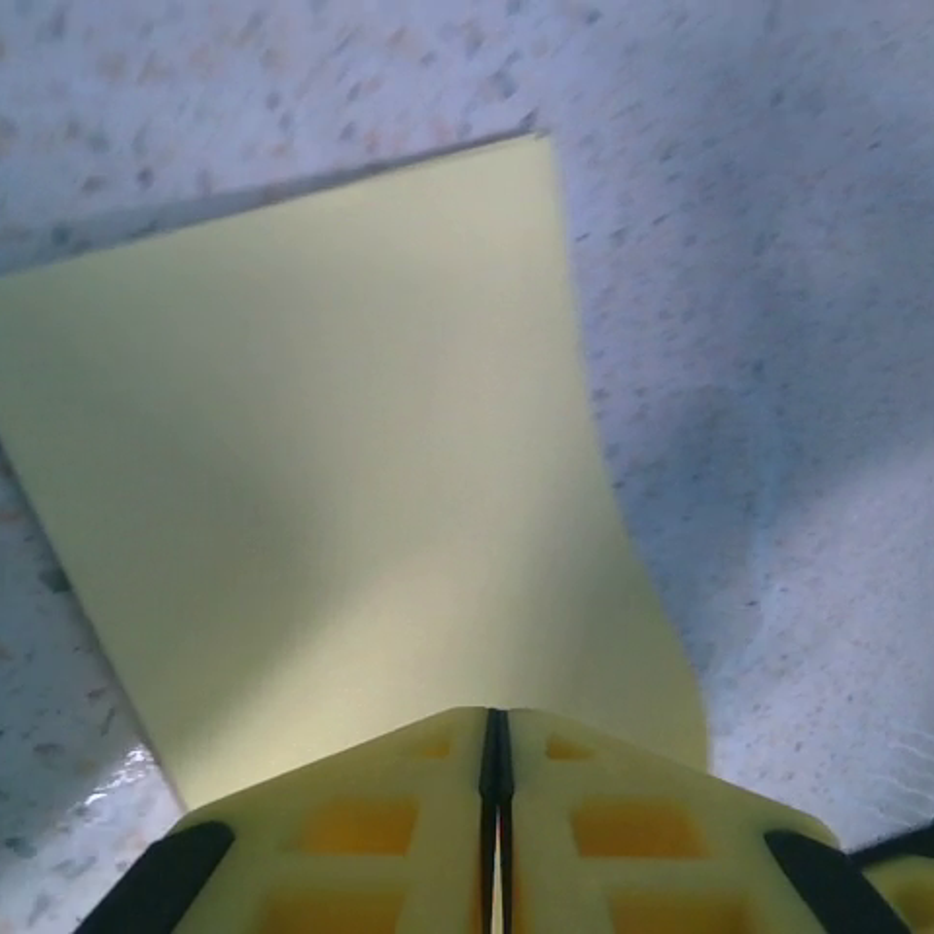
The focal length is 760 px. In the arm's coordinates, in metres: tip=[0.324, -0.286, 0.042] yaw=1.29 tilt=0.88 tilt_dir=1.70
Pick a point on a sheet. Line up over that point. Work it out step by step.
Sheet: pixel (294, 506)
Going straight down, the gripper lands at: (341, 668)
Gap right in the image ≈ -0.007 m
Gap up in the image ≈ 0.026 m
Image right, in the arm's axes = (cos(yaw), sin(yaw)) = (cos(1.29), sin(1.29)) = (0.277, 0.961)
Image up, in the arm's axes = (-sin(yaw), cos(yaw)) = (-0.961, 0.277)
Move = gap right * image right + gap up * image up = -0.007 * (0.277, 0.961) + 0.026 * (-0.961, 0.277) = (-0.027, 0.000) m
Goal = tip + move = (0.324, -0.286) + (-0.027, 0.000) = (0.297, -0.286) m
Length of the move = sqrt((-0.027)^2 + 0.000^2) = 0.027 m
Lined up before the move (within 0.02 m)? 0.027 >= 0.02, so no
